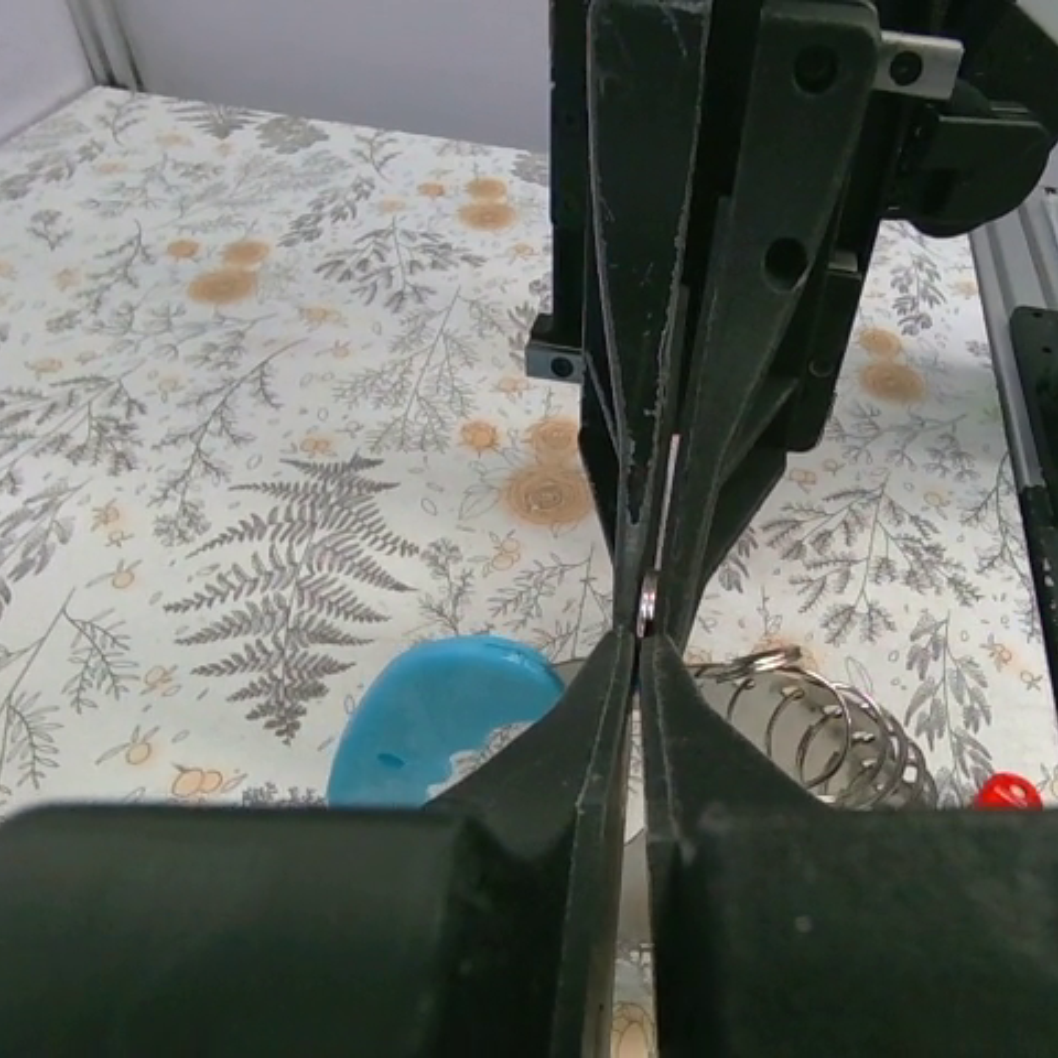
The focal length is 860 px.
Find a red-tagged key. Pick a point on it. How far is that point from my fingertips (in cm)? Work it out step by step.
Where the fingertips would meet: at (631, 647), depth ≈ 14.9 cm
Red-tagged key: at (1003, 787), depth ≈ 32.5 cm
Forward = object depth - fingertip depth = 32.5 - 14.9 = 17.6 cm
Right of the fingertips ≈ 13.7 cm
Down from the fingertips ≈ 7.6 cm
Total distance = √(forward² + right² + down²) = √(17.6² + 13.7² + 7.6²) = 23.6 cm
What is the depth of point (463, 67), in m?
0.683
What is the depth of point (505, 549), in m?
0.390
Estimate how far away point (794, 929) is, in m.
0.031
